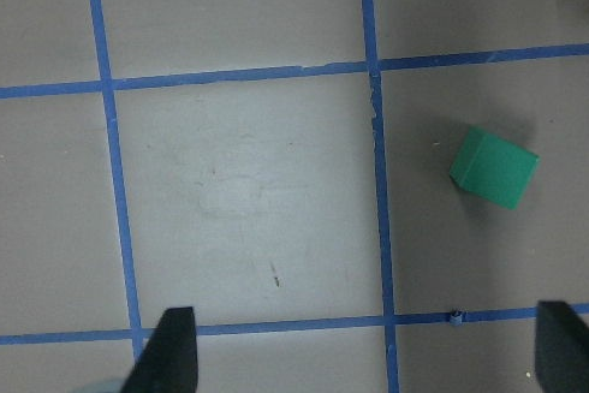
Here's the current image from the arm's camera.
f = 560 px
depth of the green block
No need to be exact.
45 centimetres
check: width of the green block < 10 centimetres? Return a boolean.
true
